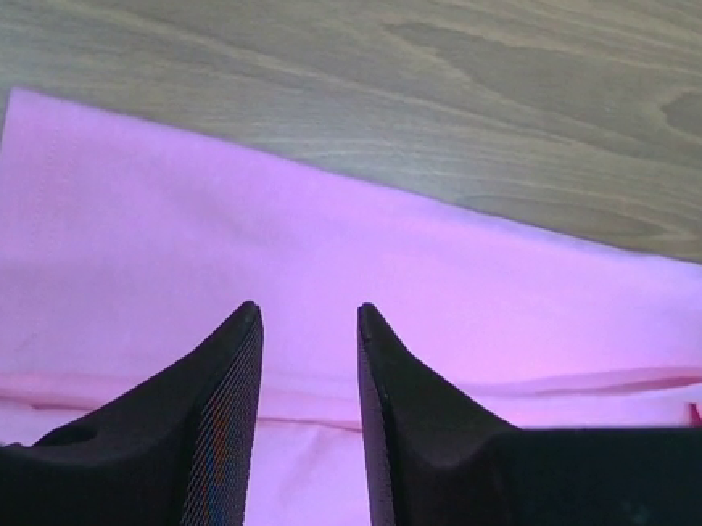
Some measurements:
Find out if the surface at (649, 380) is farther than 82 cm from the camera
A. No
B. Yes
A

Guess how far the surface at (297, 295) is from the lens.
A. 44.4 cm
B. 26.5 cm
B

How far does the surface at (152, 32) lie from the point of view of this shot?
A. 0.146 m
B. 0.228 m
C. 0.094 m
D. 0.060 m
B

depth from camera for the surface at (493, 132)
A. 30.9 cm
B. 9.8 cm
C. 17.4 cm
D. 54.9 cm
A

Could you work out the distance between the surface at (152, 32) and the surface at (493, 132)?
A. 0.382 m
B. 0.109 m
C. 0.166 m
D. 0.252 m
C

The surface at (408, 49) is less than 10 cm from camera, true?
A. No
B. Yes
A

